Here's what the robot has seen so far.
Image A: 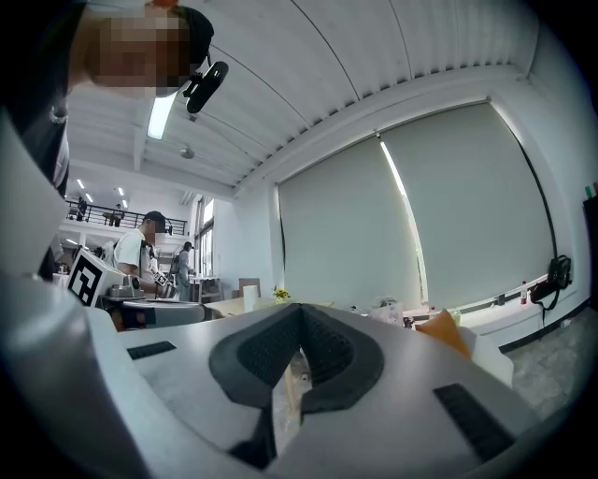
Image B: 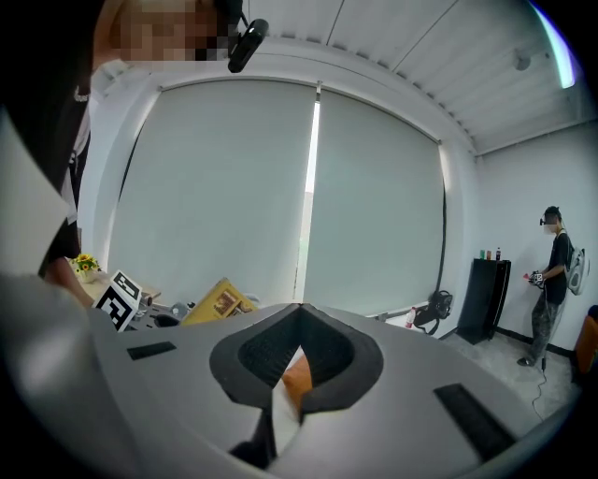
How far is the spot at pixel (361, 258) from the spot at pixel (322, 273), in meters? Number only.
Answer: 0.33
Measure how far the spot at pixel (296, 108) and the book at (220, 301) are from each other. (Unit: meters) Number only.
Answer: 1.40
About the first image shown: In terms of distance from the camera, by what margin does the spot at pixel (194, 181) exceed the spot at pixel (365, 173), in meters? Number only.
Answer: 0.76
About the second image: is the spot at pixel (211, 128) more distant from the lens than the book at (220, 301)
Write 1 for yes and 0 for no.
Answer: 1
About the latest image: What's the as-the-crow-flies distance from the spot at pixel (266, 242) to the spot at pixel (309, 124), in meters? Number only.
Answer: 1.00
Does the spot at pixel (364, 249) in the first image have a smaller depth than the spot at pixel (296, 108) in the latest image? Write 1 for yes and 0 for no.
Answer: 0
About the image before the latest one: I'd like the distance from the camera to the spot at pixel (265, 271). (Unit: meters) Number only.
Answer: 2.06
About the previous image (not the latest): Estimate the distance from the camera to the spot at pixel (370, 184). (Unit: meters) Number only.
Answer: 1.47
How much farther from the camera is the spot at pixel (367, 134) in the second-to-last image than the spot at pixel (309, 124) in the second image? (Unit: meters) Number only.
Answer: 0.47
